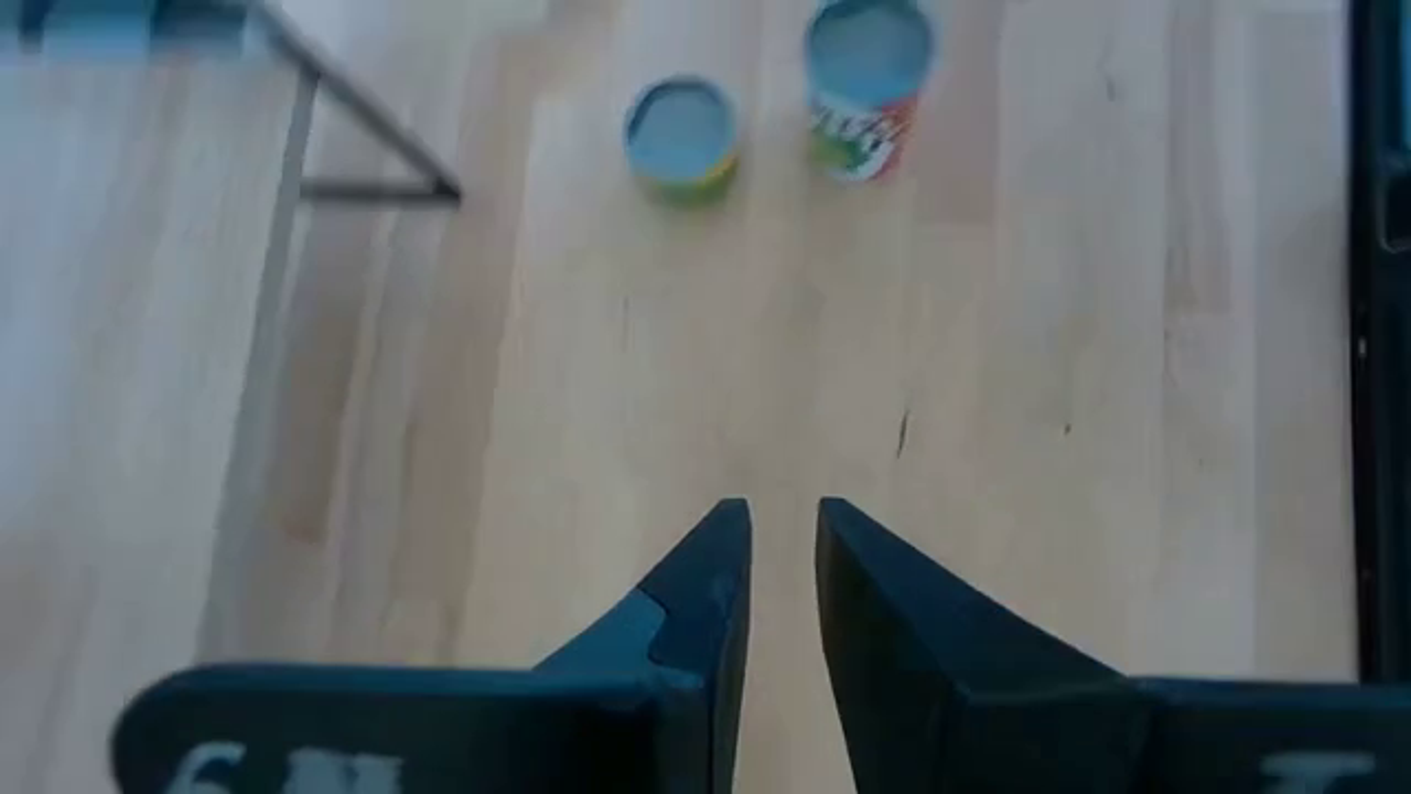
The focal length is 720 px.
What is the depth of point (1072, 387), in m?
0.40
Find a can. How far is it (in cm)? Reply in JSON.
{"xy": [869, 43], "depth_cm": 35.0}
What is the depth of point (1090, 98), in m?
0.42
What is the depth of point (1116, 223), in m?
0.41
